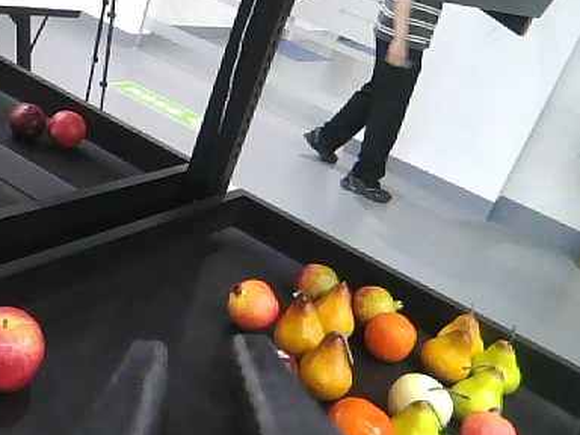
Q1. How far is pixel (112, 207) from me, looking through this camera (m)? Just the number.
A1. 1.219

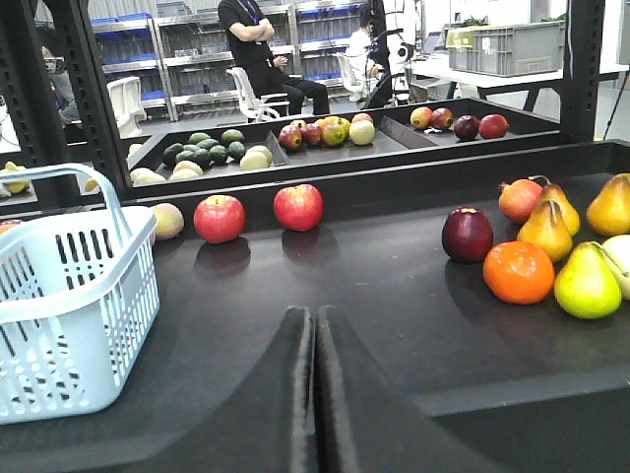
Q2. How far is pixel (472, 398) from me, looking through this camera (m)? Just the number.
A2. 0.387

